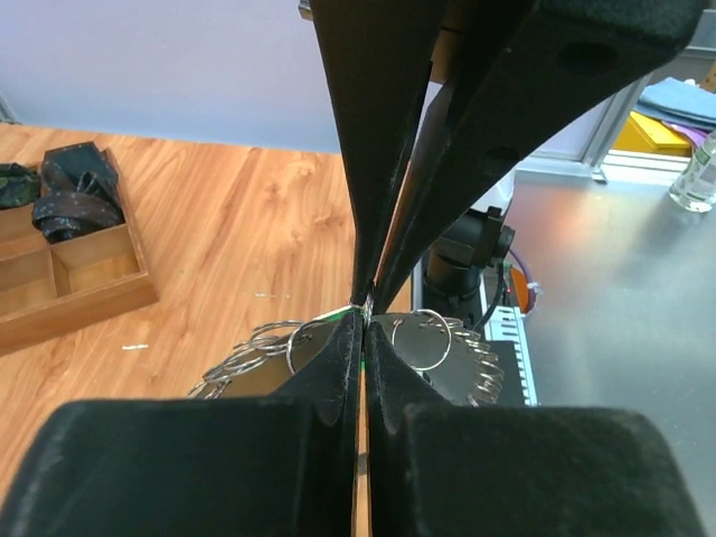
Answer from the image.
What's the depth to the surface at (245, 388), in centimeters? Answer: 16.5
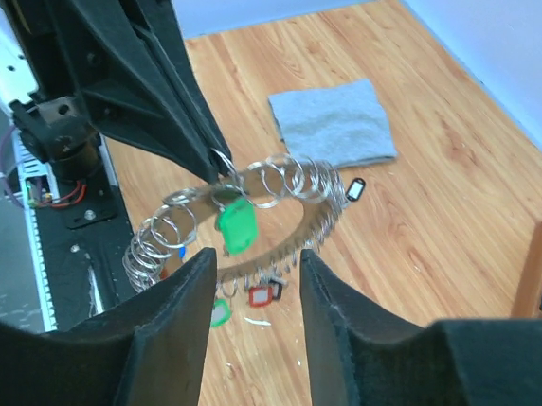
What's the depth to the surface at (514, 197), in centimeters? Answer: 60.6
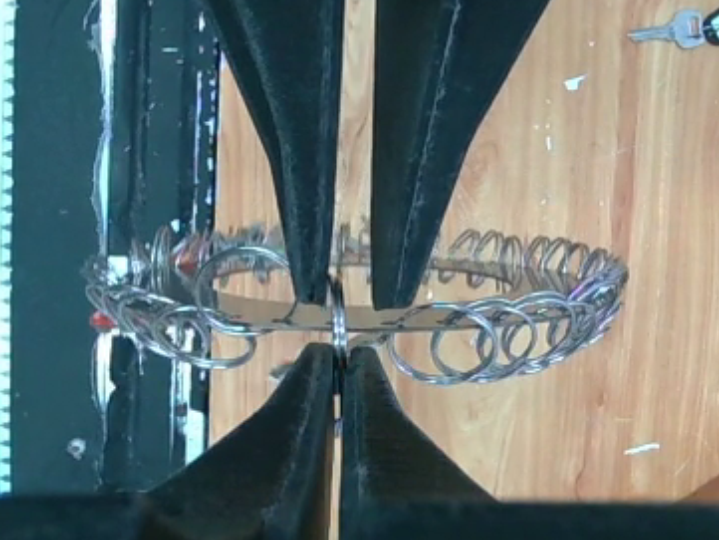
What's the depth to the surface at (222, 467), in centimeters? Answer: 8.8
